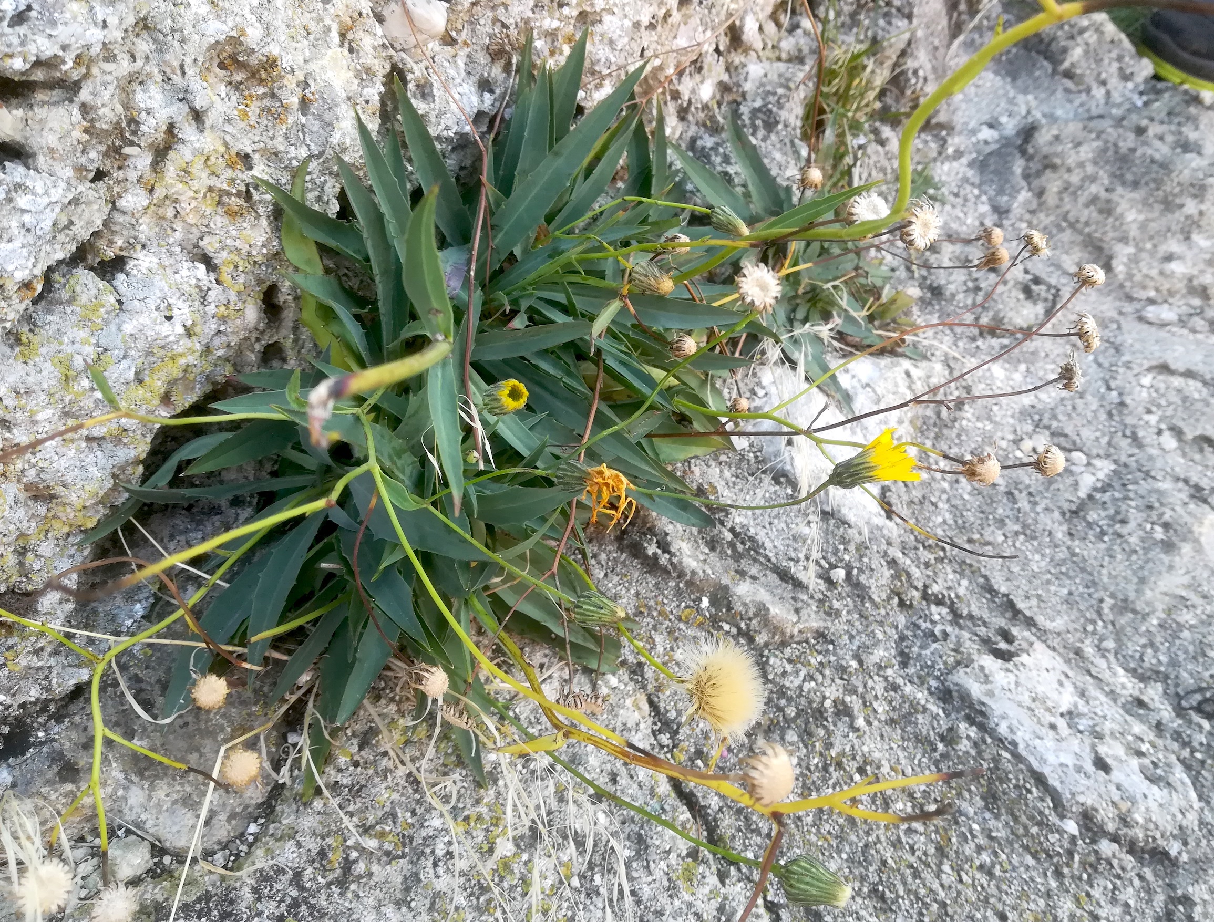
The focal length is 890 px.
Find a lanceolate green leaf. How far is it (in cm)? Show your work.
Pixel: (556, 173)
Endpoints: (495, 257), (641, 68)
Size in the image = √((641 - 495)² + (257 - 68)²) = 239 px
Real size ≈ 7.4 cm
Distance = focal length × real size / size in the image = 890 × 7.4 / 239 = 27.6 cm
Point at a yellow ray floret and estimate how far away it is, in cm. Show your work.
Pixel: (875, 464)
Endpoints: (831, 476), (909, 455)
Size in the image = √((909 - 831)² + (476 - 455)²) = 81 px
Real size ≈ 2.1 cm
Distance = focal length × real size / size in the image = 890 × 2.1 / 81 = 23.1 cm
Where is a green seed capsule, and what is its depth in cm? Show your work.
Pixel: (812, 883)
Endpoints: (773, 871), (850, 898)
Size in the image = √((850 - 773)² + (898 - 871)²) = 82 px
Real size ≈ 1.8 cm
Distance = focal length × real size / size in the image = 890 × 1.8 / 82 = 19.5 cm
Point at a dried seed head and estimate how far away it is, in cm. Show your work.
Pixel: (725, 687)
Endpoints: (709, 641), (739, 735)
Size in the image = √((739 - 709)² + (735 - 641)²) = 99 px
Real size ≈ 2.7 cm
Distance = focal length × real size / size in the image = 890 × 2.7 / 99 = 24.3 cm
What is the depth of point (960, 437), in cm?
37.4
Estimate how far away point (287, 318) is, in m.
0.278
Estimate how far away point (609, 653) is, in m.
0.285
